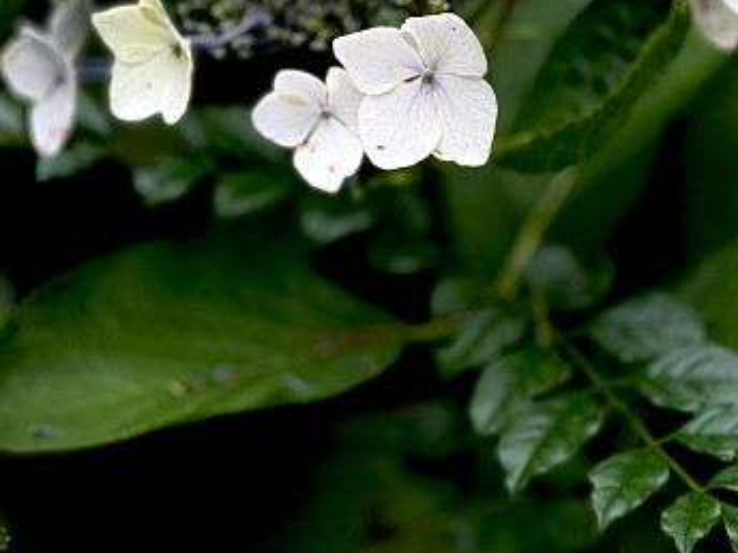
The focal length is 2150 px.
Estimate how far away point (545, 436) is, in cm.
37.6
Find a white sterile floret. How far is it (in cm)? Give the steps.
Location: (421, 91)
Edges: (367, 28), (481, 163)
Size in the image = √((481 - 367)² + (163 - 28)²) = 177 px
Real size ≈ 3.0 cm
Depth = focal length · real size / size in the image = 2150 · 3.0 / 177 = 36.4 cm
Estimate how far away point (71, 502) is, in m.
0.46
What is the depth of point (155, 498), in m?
0.45
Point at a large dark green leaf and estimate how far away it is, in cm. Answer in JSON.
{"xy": [595, 76], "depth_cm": 40.5}
